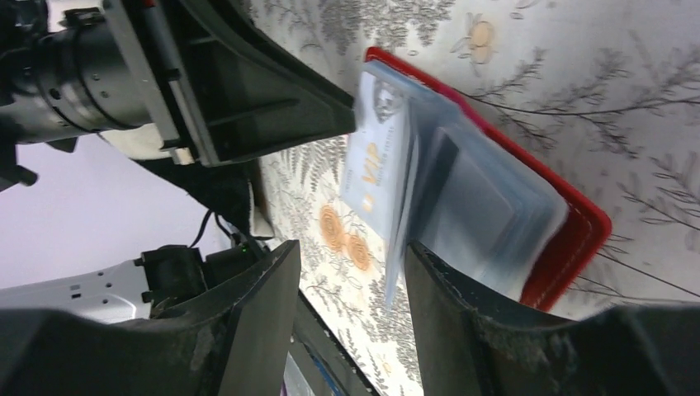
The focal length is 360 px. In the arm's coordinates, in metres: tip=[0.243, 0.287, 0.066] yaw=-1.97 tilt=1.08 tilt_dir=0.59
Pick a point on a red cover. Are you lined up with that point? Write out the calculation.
Red cover: pixel (579, 238)
Going straight down, the gripper lands at: (409, 228)
Error right in the image ≈ 0.060 m
Error up in the image ≈ 0.012 m (as if seen from straight overhead; perspective puts the point's pixel below the landing spot)
Image right, in the arm's axes = (cos(yaw), sin(yaw)) = (cos(-1.97), sin(-1.97)) = (-0.389, -0.921)
Image up, in the arm's axes = (-sin(yaw), cos(yaw)) = (0.921, -0.389)
Move = error right × image right + error up × image up = 0.060 × (-0.389, -0.921) + 0.012 × (0.921, -0.389) = (-0.012, -0.060) m
Target = tip + move = (0.243, 0.287) + (-0.012, -0.060) = (0.231, 0.227) m
Length of the move = √((-0.012)² + (-0.060)²) = 0.061 m
Lined up (within 0.02 m)? 0.061 ≥ 0.02, so no
